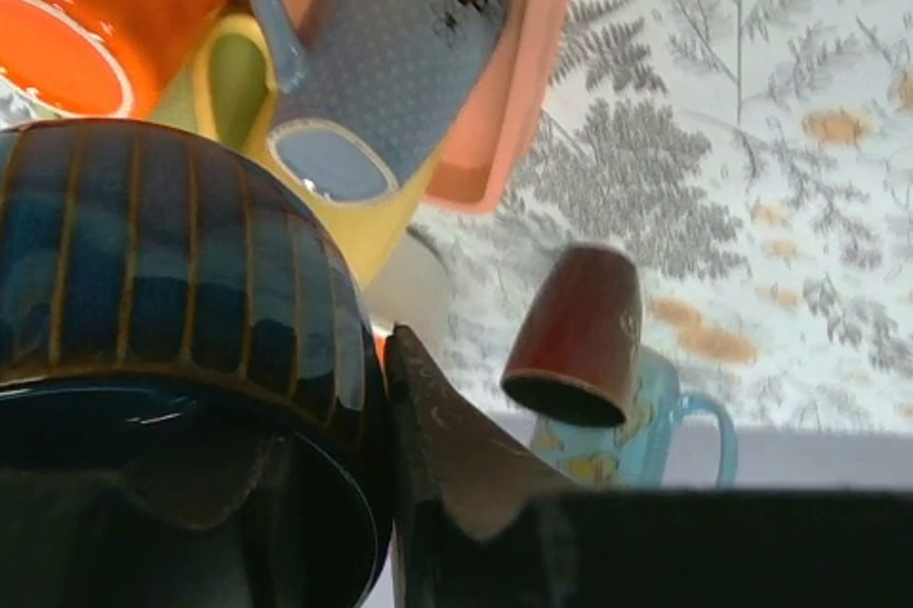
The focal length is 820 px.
gripper aperture needed for the brown cup @ (574, 351)?
1. 0.126 metres 2. 0.059 metres
2
Quick check: how far is the brown cup @ (574, 351) from the blue mug @ (608, 456)?
1. 0.225 metres 2. 0.124 metres
2
How big is the brown cup @ (574, 351) along its longest side?
1. 0.190 metres 2. 0.097 metres 3. 0.050 metres
2
Estimate the distance between the camera and the brown cup @ (574, 351).
1. 0.803 metres 2. 0.407 metres
2
